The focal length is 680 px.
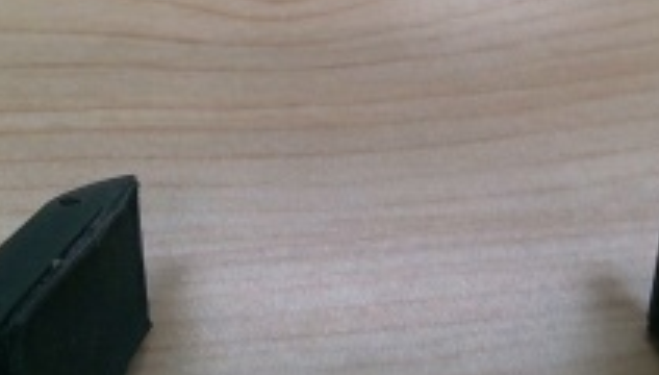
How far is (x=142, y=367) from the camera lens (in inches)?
3.98

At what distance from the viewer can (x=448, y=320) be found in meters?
0.10

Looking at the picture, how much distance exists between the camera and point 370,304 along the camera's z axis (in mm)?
105

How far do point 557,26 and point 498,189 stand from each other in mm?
39

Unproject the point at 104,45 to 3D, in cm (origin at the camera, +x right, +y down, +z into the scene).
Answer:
(-4.2, -2.7, 12.9)

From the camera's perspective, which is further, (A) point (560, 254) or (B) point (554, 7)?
(B) point (554, 7)

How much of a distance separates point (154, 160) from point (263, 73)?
0.03m

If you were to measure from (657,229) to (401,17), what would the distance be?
0.198 feet

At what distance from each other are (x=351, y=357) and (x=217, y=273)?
0.03m

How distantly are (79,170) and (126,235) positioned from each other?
0.04 meters

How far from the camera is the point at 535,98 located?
0.12 m

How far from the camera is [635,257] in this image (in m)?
0.11

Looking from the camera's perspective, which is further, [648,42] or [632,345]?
[648,42]

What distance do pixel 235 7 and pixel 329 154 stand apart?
0.04 meters

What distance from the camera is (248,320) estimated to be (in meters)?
0.10

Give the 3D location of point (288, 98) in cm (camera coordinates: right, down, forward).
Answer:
(-0.7, -1.6, 12.3)

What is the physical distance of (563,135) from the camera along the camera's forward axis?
11.8 centimetres

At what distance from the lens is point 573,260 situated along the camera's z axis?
108 mm

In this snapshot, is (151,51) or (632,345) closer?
(632,345)

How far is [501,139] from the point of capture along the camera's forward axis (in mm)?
118

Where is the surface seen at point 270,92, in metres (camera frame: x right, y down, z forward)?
(-0.011, -0.017, 0.123)
